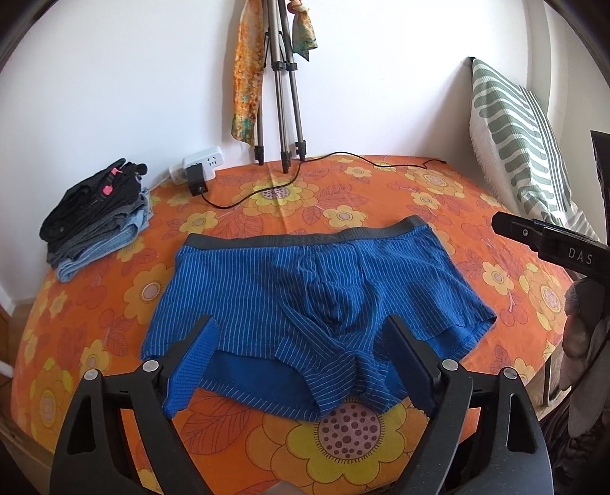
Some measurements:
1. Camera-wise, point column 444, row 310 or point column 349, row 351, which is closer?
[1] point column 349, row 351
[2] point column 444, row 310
1
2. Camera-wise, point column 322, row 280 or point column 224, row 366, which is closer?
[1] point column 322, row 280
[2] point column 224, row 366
2
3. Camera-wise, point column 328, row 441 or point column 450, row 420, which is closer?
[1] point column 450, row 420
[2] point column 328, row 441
1
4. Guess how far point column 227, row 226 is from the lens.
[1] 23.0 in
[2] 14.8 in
2
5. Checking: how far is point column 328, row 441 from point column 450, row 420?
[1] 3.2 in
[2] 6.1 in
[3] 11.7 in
2
